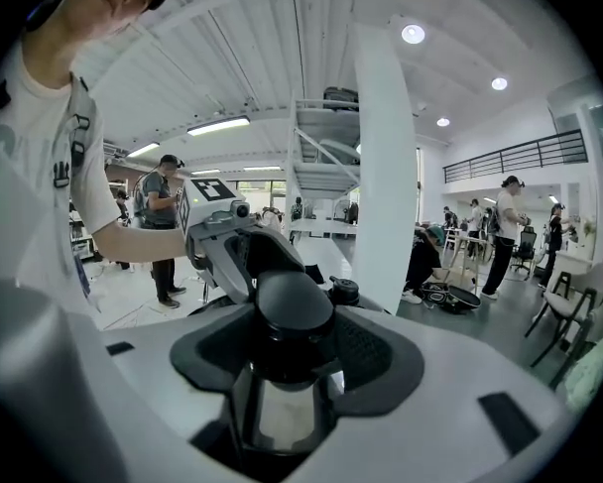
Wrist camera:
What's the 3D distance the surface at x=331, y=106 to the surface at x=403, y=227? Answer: 935 millimeters
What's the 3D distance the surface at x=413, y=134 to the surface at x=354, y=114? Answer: 475 millimeters
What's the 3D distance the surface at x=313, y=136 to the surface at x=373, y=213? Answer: 1033 millimeters
